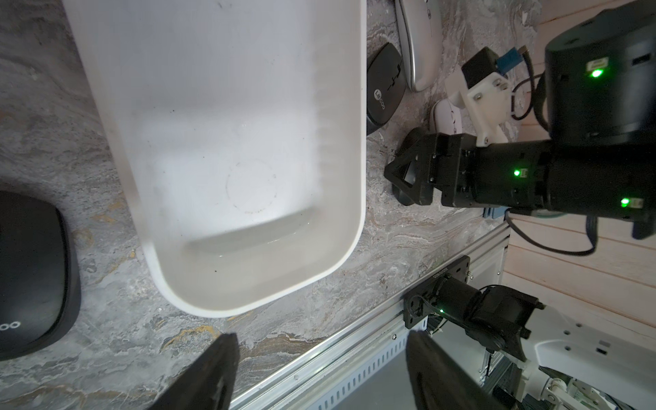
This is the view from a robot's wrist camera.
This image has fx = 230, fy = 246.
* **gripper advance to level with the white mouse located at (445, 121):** 264 millimeters
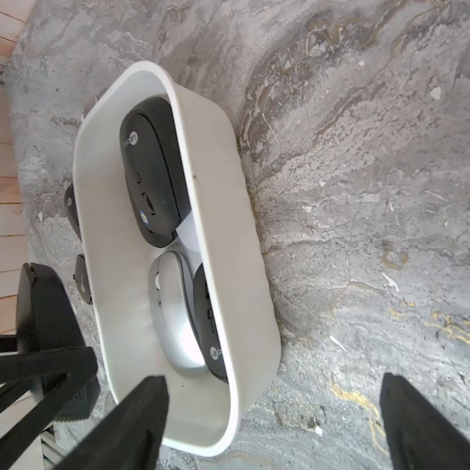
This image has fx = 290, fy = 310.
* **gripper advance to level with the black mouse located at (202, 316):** 102 millimeters
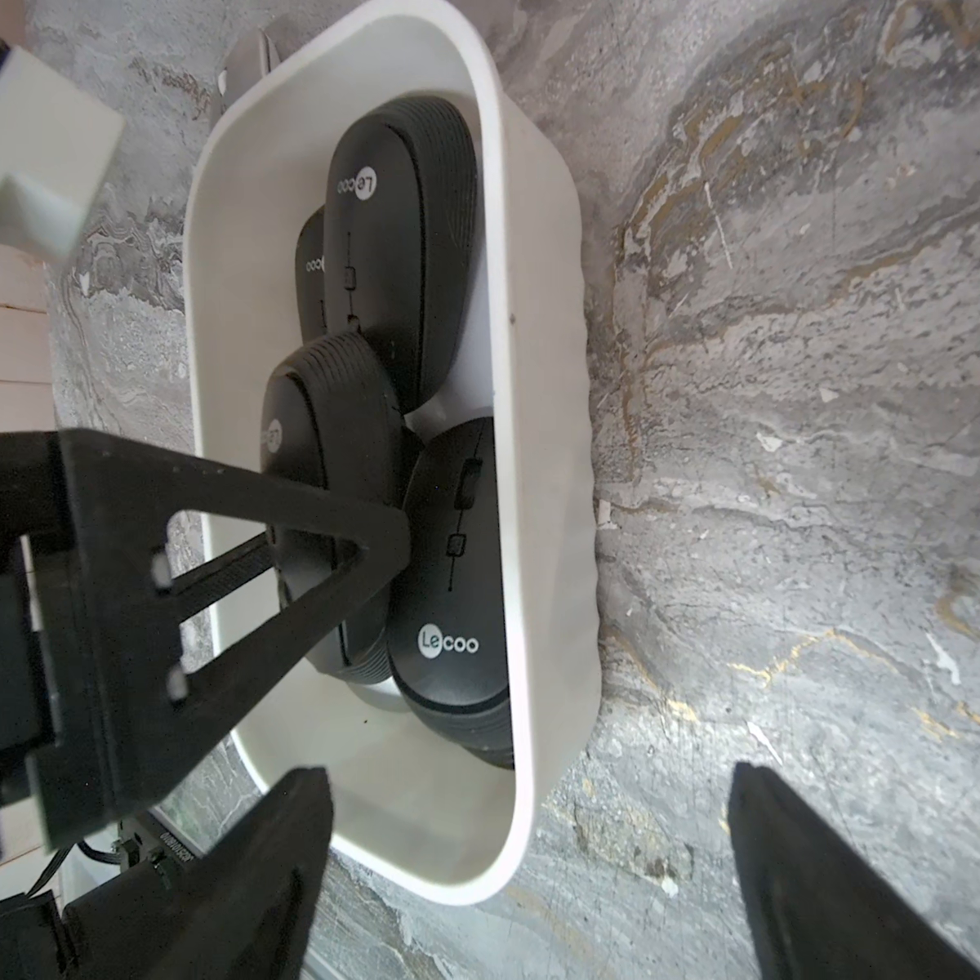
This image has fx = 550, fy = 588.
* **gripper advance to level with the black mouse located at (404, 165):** 119 millimeters
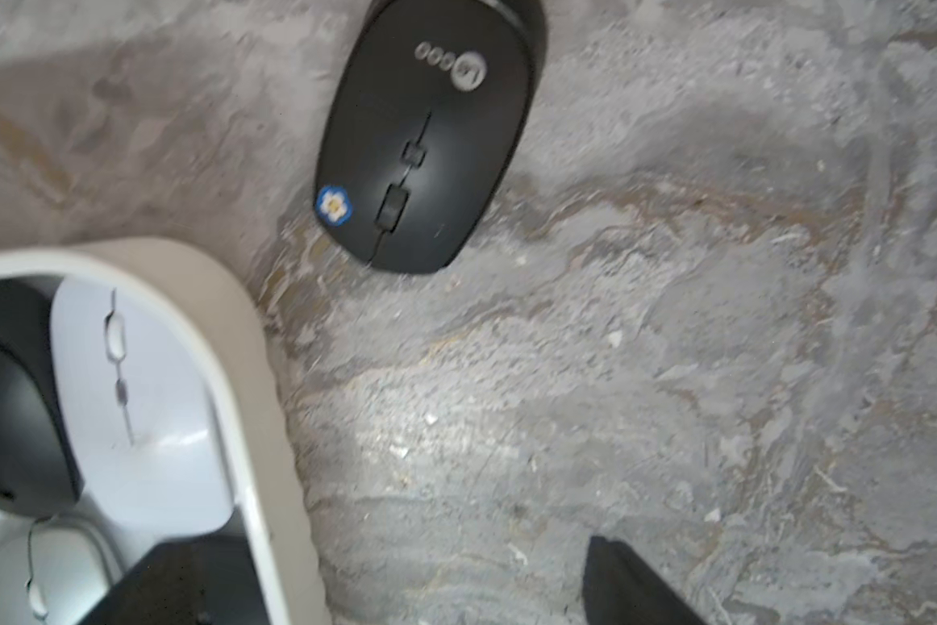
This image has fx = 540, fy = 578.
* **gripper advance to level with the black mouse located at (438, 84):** 100 millimeters
